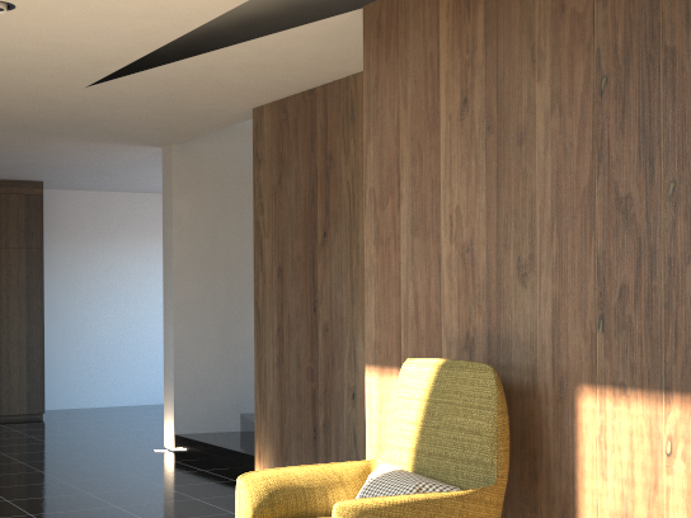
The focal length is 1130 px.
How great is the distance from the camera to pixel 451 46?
186 inches

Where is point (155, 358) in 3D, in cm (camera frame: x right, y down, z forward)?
(-242, 127, 1416)

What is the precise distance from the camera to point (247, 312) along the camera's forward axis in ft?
32.9

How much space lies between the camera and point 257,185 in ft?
26.1

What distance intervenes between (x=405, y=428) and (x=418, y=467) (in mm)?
189

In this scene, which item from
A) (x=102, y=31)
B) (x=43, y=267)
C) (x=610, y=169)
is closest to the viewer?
(x=610, y=169)

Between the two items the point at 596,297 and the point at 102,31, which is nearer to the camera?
the point at 596,297

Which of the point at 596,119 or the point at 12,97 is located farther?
the point at 12,97

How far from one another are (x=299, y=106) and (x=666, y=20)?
3944 millimetres

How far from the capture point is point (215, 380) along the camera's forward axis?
989 centimetres

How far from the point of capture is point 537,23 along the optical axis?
14.0 ft

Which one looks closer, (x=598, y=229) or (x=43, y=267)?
(x=598, y=229)

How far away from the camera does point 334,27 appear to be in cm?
570

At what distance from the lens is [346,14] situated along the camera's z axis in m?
5.45

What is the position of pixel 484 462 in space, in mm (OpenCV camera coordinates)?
(493, 728, 4051)

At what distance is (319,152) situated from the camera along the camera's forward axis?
7233mm

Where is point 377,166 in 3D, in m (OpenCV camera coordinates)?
(0.14, -0.42, 5.18)

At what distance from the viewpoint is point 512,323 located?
437cm

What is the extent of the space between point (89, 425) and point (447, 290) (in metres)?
7.83

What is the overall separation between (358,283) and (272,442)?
1.56 m

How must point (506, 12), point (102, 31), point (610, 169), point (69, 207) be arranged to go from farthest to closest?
point (69, 207) > point (102, 31) > point (506, 12) > point (610, 169)

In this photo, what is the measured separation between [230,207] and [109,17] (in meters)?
4.69

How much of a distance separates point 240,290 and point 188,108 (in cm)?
244
